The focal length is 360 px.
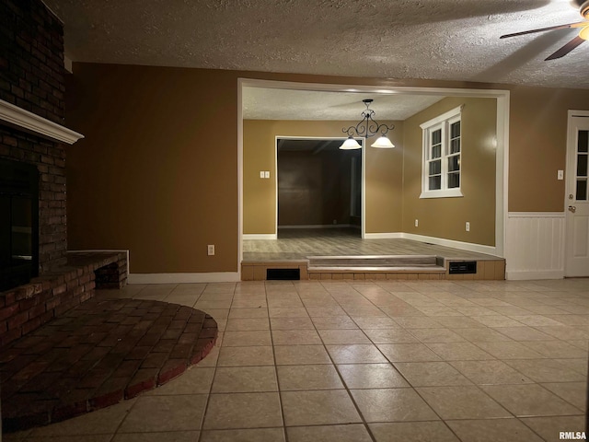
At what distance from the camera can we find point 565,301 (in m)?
3.62

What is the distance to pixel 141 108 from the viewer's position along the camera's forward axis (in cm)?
417

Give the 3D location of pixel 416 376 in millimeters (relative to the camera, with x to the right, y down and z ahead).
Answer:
(657, 836, 1965)

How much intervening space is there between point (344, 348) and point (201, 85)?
3.36 meters

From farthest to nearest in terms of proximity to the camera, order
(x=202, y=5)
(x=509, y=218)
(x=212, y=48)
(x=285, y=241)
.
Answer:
(x=285, y=241) → (x=509, y=218) → (x=212, y=48) → (x=202, y=5)

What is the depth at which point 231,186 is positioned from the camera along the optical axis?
4.31m

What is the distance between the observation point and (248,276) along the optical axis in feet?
14.5

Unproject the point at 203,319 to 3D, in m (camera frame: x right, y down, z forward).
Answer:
(-0.70, 0.76, 2.81)

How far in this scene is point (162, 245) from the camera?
13.9ft

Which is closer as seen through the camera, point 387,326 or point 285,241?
point 387,326

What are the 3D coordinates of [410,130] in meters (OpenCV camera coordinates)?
(2.29, -1.78, 7.17)

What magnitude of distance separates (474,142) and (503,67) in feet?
4.48

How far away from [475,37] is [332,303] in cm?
282

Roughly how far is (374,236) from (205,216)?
418cm

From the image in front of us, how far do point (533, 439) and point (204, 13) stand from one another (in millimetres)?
3458

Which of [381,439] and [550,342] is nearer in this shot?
[381,439]

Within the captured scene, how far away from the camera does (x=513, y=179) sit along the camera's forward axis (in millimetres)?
4730

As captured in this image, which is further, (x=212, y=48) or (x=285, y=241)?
(x=285, y=241)

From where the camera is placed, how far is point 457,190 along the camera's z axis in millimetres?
5719

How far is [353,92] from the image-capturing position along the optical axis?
4.53 meters

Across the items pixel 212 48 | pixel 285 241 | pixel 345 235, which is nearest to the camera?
pixel 212 48

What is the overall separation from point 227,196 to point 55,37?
7.08 ft

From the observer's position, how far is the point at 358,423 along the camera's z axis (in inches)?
60.6
